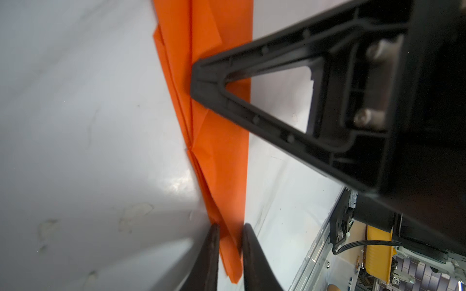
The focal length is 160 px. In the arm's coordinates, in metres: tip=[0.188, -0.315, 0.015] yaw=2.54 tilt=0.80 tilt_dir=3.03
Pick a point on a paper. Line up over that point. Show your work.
Paper: at (221, 156)
Going straight down, the gripper lands at: (223, 232)
Offset right in the picture ≈ -0.001 m
Offset up in the picture ≈ 0.043 m
Picture right, in the arm's axes = (cos(yaw), sin(yaw)) = (cos(2.54), sin(2.54)) = (-0.824, 0.566)
Picture up, in the arm's axes = (-sin(yaw), cos(yaw)) = (-0.566, -0.824)
Move = offset right * picture right + offset up * picture up = -0.001 * (-0.824, 0.566) + 0.043 * (-0.566, -0.824) = (-0.024, -0.036) m
Goal = tip + move = (0.188, -0.315) + (-0.024, -0.036) = (0.164, -0.351) m
Distance to move = sqrt((-0.024)^2 + (-0.036)^2) = 0.043 m
Lined up already (within 0.02 m)? 0.043 >= 0.02, so no
